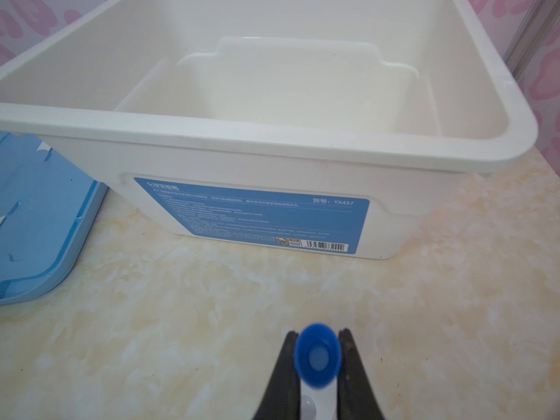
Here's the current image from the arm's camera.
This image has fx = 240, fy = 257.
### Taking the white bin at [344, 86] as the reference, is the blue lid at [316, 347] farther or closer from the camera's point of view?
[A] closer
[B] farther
A

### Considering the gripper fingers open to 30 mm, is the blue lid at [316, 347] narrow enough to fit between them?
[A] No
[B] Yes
B

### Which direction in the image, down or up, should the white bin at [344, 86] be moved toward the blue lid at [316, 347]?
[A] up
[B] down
B

